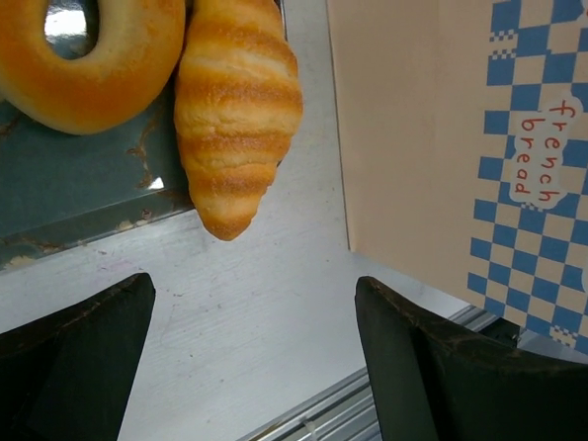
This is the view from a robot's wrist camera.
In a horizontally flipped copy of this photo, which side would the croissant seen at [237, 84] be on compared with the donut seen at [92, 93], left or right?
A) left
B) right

A

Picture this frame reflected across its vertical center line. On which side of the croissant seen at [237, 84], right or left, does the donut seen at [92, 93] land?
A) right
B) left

A

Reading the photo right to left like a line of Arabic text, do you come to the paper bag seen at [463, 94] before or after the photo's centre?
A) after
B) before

B

